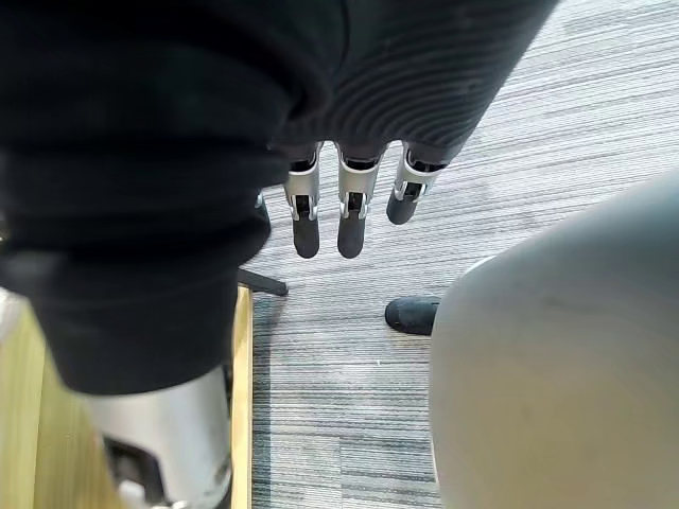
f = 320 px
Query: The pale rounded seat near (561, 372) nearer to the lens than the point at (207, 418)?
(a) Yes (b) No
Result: b
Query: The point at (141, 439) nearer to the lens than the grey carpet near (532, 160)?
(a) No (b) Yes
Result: b
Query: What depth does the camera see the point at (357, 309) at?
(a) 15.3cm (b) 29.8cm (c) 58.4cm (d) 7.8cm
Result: c
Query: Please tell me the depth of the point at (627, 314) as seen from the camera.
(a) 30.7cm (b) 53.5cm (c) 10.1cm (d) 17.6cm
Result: c
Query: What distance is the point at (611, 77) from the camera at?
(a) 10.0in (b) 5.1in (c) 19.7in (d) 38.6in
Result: c
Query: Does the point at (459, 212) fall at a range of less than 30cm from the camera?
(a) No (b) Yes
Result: a
